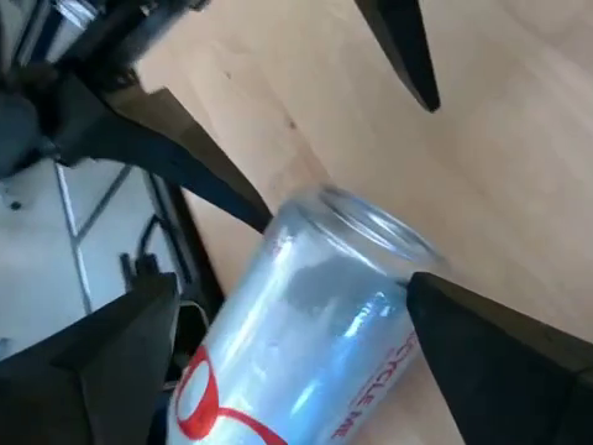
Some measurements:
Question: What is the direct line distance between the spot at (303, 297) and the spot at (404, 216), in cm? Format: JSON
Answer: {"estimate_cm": 6.9}

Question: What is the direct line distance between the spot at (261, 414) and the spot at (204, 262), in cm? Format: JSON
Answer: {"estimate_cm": 13.3}

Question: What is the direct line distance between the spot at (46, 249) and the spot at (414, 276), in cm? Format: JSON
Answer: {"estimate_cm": 240.3}

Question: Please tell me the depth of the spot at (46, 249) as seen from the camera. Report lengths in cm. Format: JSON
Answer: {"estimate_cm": 207.1}

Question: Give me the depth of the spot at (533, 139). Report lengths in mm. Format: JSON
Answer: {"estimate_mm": 144}

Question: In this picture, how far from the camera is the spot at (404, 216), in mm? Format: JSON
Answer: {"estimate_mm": 171}

